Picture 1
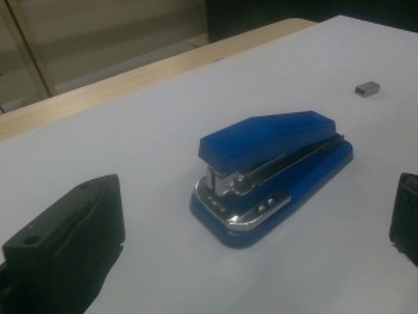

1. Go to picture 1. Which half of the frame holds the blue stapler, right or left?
right
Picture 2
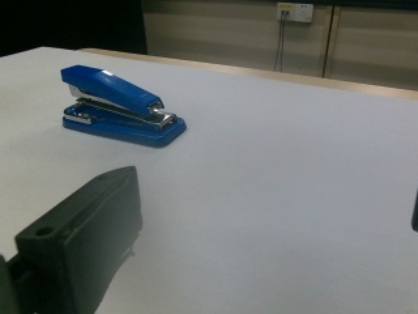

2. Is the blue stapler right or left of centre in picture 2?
left
